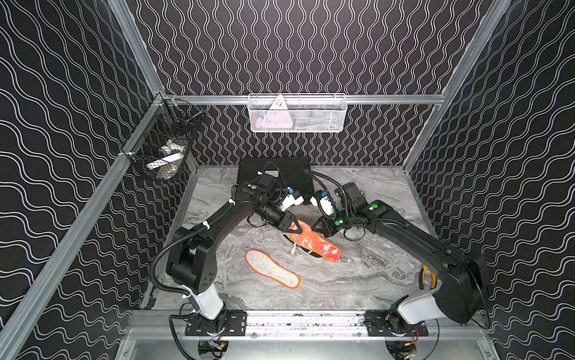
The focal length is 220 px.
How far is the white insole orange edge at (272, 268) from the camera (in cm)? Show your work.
Edges: (246, 253), (299, 284)
True size: about 24.5 cm
Apparent size = sqrt((299 - 246)^2 + (284 - 253)^2) = 61 px
Distance = focal length * true size / apparent size = 220 * 24.5 / 61 = 88.4 cm
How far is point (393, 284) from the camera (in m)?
0.85
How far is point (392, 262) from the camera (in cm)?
90.0
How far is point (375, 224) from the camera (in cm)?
56.8
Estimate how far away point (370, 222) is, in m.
0.58
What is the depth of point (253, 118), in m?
0.89
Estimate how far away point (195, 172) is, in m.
1.25
